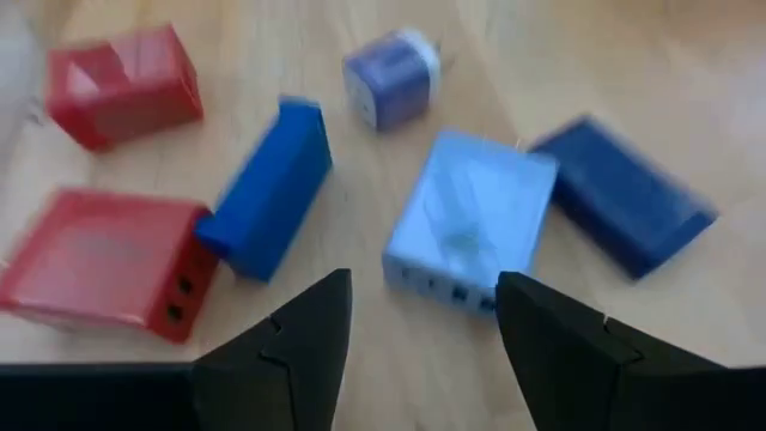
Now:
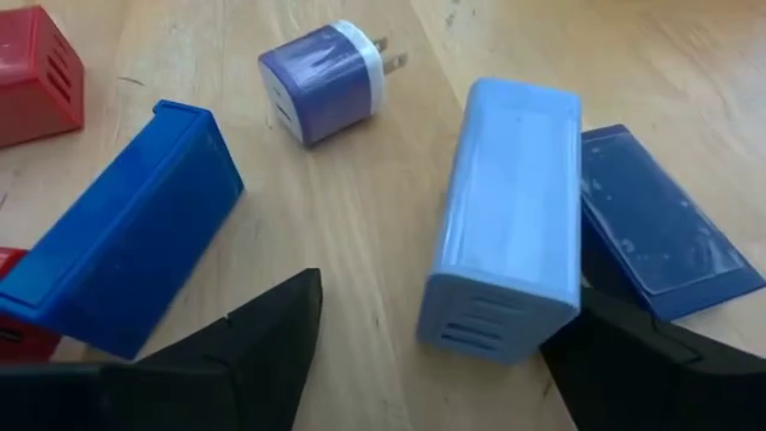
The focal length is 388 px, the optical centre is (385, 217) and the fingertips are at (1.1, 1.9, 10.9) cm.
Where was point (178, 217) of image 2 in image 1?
[298, 186]
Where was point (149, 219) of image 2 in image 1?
[284, 188]
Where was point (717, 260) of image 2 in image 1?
[681, 215]
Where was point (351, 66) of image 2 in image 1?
[416, 69]
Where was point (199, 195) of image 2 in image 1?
[310, 170]
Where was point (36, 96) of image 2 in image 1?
[177, 98]
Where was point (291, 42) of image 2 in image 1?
[369, 49]
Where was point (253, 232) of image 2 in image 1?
[342, 198]
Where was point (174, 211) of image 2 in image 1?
[296, 182]
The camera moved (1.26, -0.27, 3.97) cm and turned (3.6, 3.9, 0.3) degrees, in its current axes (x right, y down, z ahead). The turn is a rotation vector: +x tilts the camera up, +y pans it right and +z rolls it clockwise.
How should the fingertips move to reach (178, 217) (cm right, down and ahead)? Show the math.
Match in image 1: (298, 186)
Lens distortion: small
With the camera's turn undone = (298, 186) rotated by (-3.6, -3.9, -0.3) degrees = (270, 211)
Disparity in x = 270 - 178 = 92 px
Pixels from centre = 270 - 385 = -115 px
Depth = (focal length * move right - pixels from centre * move ahead) / disparity = (388 * 1.26 - (-115) * 3.97) / 92 = (488.88 - (-456.55)) / 92 = 945.43 / 92 = 10.3 cm
Right of the camera = (x - centre x) * depth / focal length = (178 - 385) * 10.3 / 388 = -5.5 cm
Down from the camera = (y - centre y) * depth / focal length = (217 - 217) * 10.3 / 388 = 0.0 cm
From the fingertips = (right, down, depth) - fingertips = (-5.5, 0.0, 10.3) - (1.1, 1.9, 10.9) = (-6.6, -1.9, -0.6) cm
Is that point where the fingertips would close? no
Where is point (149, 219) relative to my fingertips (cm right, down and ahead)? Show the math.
Match in image 1: (284, 188)
Lens distortion: small
With the camera's turn undone = (284, 188) rotated by (-3.6, -3.9, -0.3) degrees = (255, 213)
Disparity in x = 255 - 149 = 106 px
Pixels from centre = 255 - 385 = -130 px
Depth = (focal length * move right - pixels from centre * move ahead) / disparity = (388 * 1.26 - (-130) * 3.97) / 106 = (488.88 - (-516.1)) / 106 = 1004.98 / 106 = 9.5 cm
Right of the camera = (x - centre x) * depth / focal length = (149 - 385) * 9.5 / 388 = -5.8 cm
Down from the camera = (y - centre y) * depth / focal length = (219 - 217) * 9.5 / 388 = 0.0 cm
From the fingertips = (right, down, depth) - fingertips = (-5.8, 0.0, 9.5) - (1.1, 1.9, 10.9) = (-6.9, -1.9, -1.4) cm
Is that point where the fingertips would close? no
